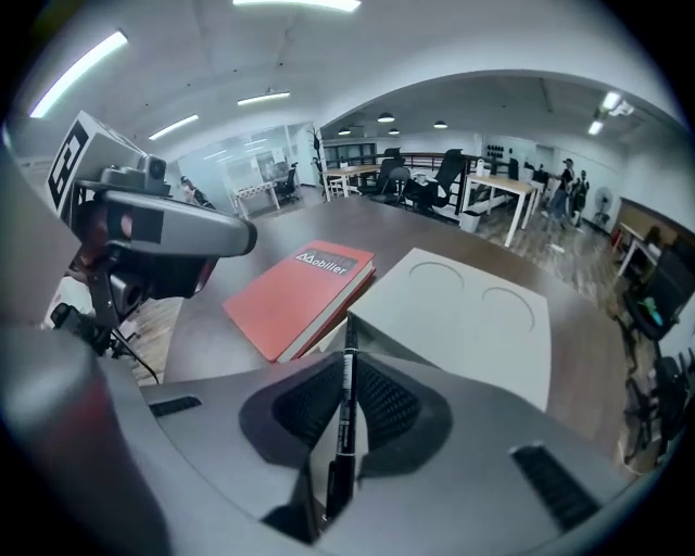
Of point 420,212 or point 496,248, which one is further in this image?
point 420,212

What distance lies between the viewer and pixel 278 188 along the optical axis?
4.02m

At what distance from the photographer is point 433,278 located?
22.0cm

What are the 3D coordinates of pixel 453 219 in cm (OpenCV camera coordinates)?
(150.1, -77.9, 207.1)

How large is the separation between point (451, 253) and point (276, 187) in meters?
4.87

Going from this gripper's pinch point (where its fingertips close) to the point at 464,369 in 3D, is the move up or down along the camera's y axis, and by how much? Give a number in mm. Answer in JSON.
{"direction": "down", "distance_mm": 36}

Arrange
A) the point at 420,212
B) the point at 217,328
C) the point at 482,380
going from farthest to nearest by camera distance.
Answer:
the point at 420,212 > the point at 217,328 > the point at 482,380

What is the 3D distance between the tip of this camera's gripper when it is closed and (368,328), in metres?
0.09

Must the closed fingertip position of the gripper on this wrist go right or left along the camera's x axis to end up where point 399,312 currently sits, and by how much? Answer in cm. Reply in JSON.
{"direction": "right", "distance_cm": 6.5}

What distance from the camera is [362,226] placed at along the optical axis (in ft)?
1.69

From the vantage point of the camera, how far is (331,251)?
0.33m

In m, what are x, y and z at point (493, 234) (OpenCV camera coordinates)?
(1.946, -0.537, 1.755)

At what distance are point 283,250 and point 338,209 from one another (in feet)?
1.19

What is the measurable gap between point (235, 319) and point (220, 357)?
7.2 cm

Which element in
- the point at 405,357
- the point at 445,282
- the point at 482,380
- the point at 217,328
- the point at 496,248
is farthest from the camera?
the point at 496,248

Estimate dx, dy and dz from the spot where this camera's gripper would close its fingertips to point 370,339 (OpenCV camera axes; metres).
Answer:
(0.035, 0.032, 0.097)

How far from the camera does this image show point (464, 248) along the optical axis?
0.36m

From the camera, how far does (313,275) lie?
0.28m

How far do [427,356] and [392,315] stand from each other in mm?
59

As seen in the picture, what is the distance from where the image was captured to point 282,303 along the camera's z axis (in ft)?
0.76

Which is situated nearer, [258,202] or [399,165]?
[399,165]

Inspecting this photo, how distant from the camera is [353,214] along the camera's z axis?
2.035 ft

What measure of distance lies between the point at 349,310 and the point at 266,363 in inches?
5.56

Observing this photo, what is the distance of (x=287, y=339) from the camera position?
18.2 cm

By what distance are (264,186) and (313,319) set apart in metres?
4.57

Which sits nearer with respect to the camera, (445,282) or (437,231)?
(445,282)

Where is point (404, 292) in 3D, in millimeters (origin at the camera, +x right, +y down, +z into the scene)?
(72, 25, 206)
